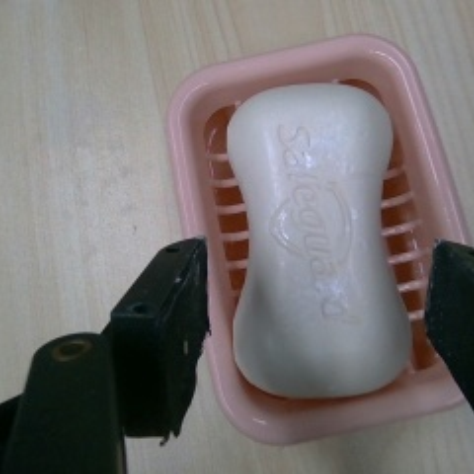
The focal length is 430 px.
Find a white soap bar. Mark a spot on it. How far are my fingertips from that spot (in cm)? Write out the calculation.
Where the fingertips would meet: at (309, 261), depth ≈ 11.2 cm
White soap bar: at (322, 241), depth ≈ 11.5 cm
Ahead = object depth - fingertip depth = 11.5 - 11.2 = 0.3 cm
Right of the fingertips ≈ 0.4 cm
Down from the fingertips ≈ -0.5 cm
Total distance = √(ahead² + right² + down²) = √(0.3² + 0.4² + (-0.5)²) = 0.7 cm
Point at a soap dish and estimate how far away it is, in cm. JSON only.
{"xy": [196, 109], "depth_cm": 14.0}
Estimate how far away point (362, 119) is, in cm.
12.1
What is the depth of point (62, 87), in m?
0.181
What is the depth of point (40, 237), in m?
0.171
